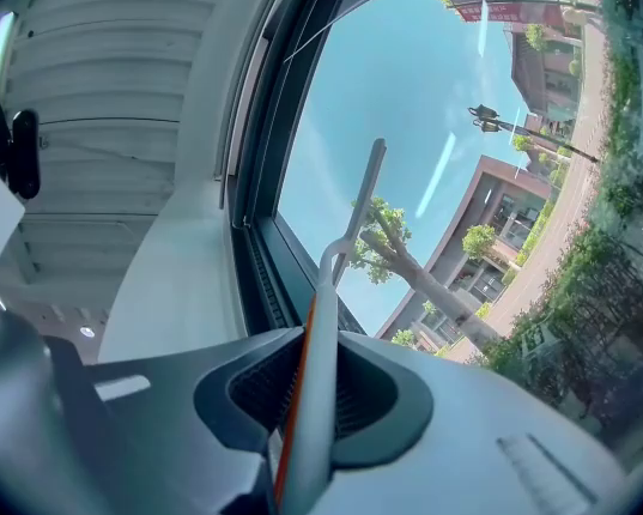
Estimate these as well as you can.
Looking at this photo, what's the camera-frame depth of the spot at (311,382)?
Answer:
7.4 centimeters
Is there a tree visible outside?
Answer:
Yes, there is.
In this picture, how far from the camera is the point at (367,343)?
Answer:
8.3 centimeters
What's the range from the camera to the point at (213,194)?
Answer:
77.9 centimeters
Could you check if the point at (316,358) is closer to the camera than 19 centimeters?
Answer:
Yes
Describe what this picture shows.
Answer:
A gripper holds a pale T-shaped tool up near a dark-framed window, with a tree, buildings, a path and blue sky outside.
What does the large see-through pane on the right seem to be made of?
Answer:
Glass
